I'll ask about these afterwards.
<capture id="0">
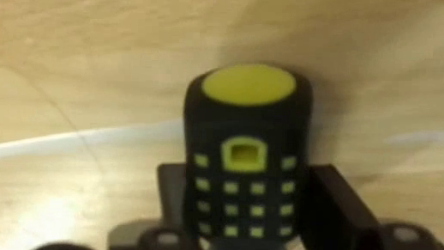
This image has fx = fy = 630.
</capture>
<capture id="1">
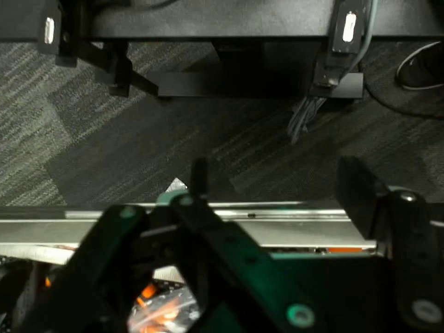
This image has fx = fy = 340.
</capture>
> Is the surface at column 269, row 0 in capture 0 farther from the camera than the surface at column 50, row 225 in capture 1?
No.
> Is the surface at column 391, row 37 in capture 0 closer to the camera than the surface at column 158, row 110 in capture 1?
Yes.
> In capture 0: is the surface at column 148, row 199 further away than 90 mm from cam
Yes.
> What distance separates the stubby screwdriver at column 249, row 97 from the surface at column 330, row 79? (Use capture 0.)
29 mm.
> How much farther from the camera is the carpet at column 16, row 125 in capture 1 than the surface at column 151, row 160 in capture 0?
1010 mm.
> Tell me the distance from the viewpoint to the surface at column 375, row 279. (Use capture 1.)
86 mm.
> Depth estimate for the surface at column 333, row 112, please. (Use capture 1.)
1018 mm.
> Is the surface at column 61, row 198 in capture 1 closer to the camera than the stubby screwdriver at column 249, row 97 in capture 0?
No.
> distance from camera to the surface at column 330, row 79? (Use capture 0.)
176 mm.
